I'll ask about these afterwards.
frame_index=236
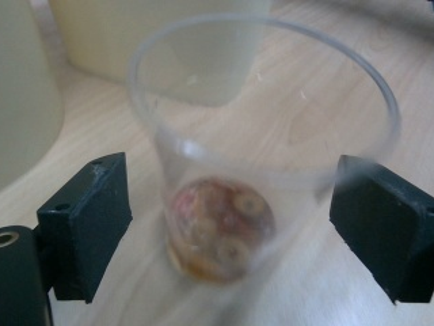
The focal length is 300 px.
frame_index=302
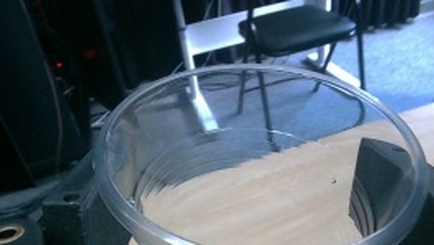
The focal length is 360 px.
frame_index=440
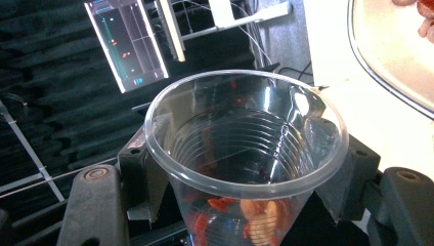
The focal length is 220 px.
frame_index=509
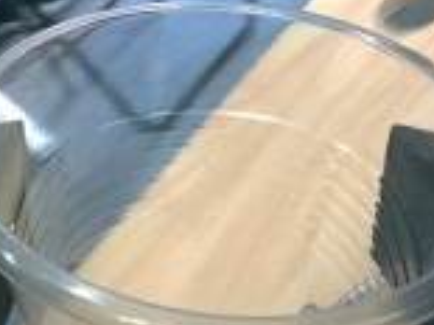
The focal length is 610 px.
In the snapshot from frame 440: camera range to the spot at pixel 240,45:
207.8 cm.
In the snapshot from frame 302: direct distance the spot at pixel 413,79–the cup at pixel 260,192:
194.1 cm.
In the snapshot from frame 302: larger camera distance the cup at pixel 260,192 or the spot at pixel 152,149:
The cup at pixel 260,192.
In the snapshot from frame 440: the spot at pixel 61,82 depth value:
184.9 cm.
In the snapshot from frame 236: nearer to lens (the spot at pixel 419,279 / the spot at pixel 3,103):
The spot at pixel 419,279.
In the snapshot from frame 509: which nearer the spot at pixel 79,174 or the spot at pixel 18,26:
The spot at pixel 79,174.
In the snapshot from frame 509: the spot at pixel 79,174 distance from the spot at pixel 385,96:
6.0 cm.
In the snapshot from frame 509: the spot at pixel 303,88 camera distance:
12.2 cm.
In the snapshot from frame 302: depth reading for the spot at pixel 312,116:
11.8 cm.
